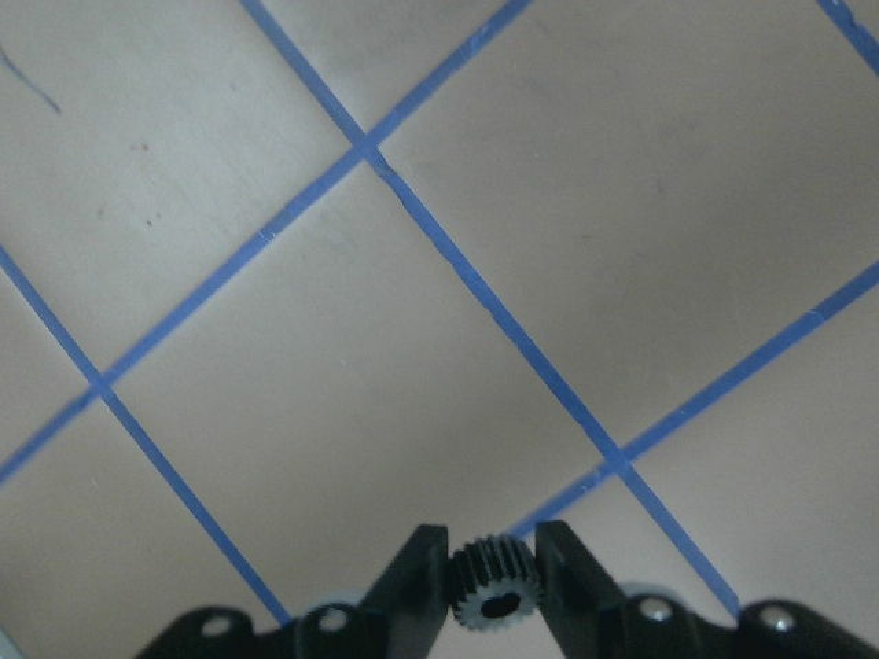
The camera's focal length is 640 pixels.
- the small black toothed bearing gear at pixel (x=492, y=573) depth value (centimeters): 14.1
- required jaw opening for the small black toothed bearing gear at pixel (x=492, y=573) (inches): 0.7
